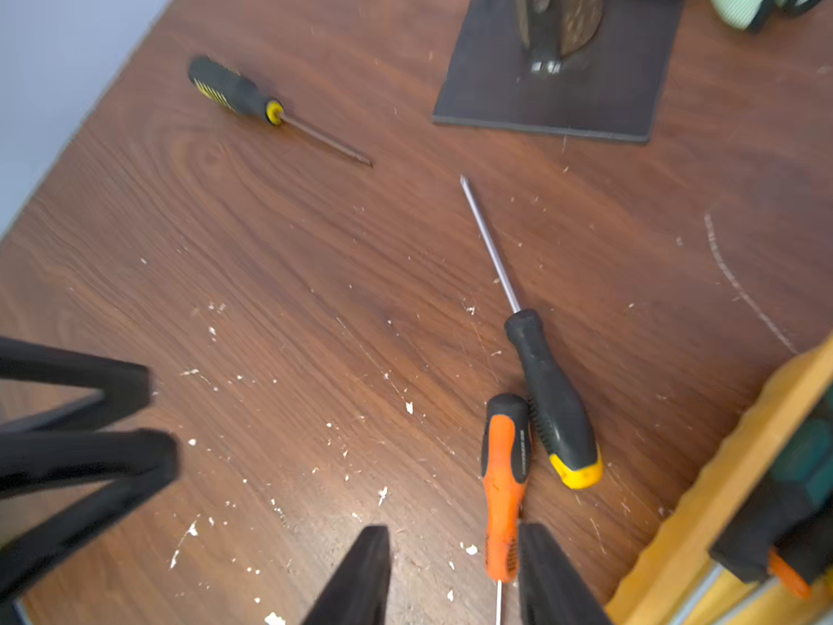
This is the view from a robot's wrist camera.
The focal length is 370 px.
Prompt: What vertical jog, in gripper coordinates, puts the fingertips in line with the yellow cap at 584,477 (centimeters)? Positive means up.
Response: -4.5

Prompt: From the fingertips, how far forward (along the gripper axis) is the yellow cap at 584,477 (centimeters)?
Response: 6.7

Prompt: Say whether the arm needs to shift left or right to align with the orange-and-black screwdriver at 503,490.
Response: right

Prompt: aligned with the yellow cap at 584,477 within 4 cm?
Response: no

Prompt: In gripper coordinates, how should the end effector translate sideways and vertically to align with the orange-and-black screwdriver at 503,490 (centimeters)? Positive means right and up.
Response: [3.2, -5.8]

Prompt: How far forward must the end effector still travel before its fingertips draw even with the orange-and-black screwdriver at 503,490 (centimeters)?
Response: 7.0

